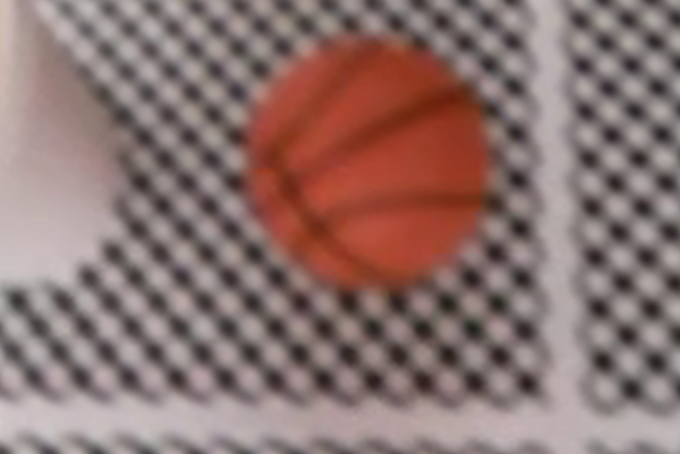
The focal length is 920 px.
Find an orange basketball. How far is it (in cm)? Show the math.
Location: (366, 180)
Opposite edges: (369, 41), (369, 284)
Size in the image = 284 - 41 = 243 px
True size ~ 5.5 cm
Depth = focal length * true size / size in the image = 920 * 5.5 / 243 = 20.8 cm
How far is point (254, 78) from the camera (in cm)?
26.4
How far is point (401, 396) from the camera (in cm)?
23.9
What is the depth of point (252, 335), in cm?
24.7
